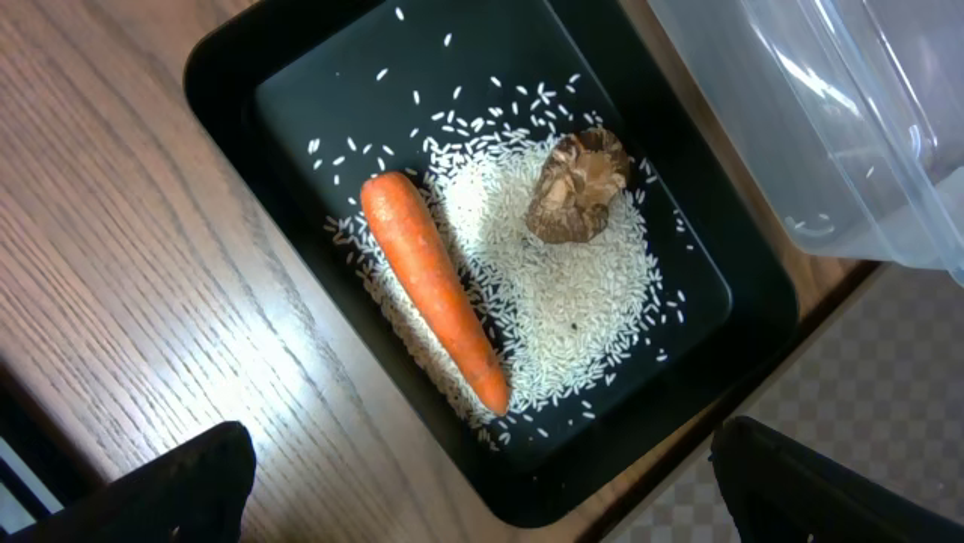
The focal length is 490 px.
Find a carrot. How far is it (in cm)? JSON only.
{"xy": [396, 211], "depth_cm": 22.7}
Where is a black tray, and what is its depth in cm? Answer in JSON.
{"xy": [282, 88], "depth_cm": 24.6}
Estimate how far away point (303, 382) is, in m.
0.258
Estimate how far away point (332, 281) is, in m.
0.245
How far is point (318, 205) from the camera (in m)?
0.251
